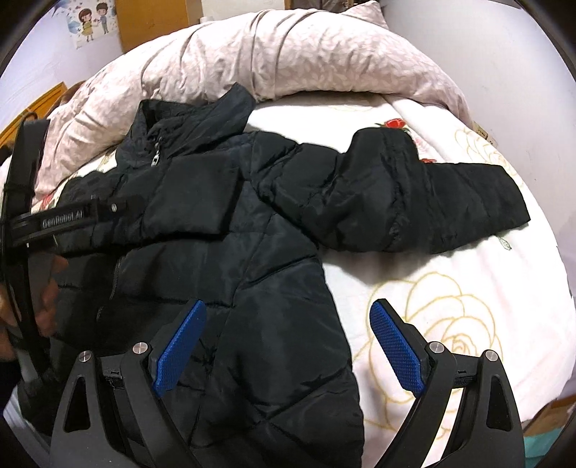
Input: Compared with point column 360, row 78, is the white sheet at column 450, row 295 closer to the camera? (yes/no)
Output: Yes
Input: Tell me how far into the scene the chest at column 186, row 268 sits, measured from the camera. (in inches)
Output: Approx. 7.9in
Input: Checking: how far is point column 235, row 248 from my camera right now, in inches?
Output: Approx. 8.3in
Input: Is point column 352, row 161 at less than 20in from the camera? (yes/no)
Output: Yes
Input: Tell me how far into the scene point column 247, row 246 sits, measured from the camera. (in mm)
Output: Approx. 212mm
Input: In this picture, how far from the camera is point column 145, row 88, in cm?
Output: Approx. 39.1cm
